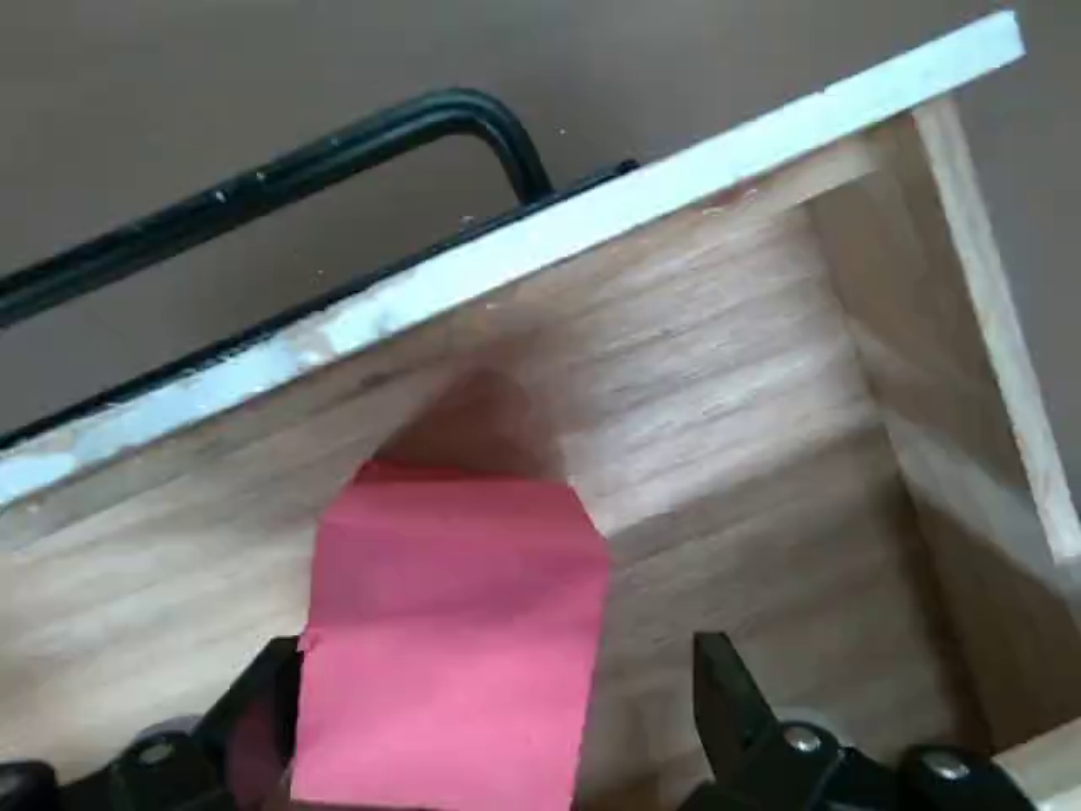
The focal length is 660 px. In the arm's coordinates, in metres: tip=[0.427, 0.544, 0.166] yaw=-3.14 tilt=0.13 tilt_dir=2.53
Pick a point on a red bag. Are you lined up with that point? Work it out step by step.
Red bag: at (433, 593)
Spot straight below the gripper: (506, 637)
Gap right in the image ≈ -0.016 m
Gap up in the image ≈ 0.022 m
Image right, in the arm's axes = (cos(yaw), sin(yaw)) = (cos(-3.14), sin(-3.14)) = (-1.000, -0.002)
Image up, in the arm's axes = (-sin(yaw), cos(yaw)) = (0.002, -1.000)
Move = gap right * image right + gap up * image up = -0.016 * (-1.000, -0.002) + 0.022 * (0.002, -1.000) = (0.016, -0.022) m
Goal = tip + move = (0.427, 0.544) + (0.016, -0.022) = (0.443, 0.522) m
Length of the move = sqrt(0.016^2 + (-0.022)^2) = 0.027 m
Lined up (within 0.02 m)? 0.027 >= 0.02, so no
